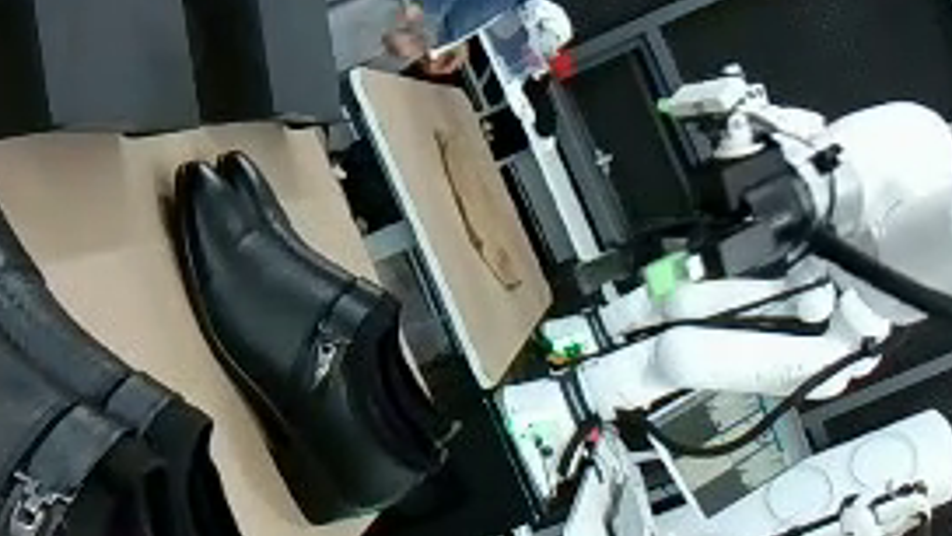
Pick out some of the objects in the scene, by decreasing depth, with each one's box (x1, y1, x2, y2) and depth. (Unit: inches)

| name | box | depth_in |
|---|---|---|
| black leather shoe | [214, 151, 452, 462] | 35.4 |
| black leather shoe | [175, 165, 438, 522] | 33.1 |

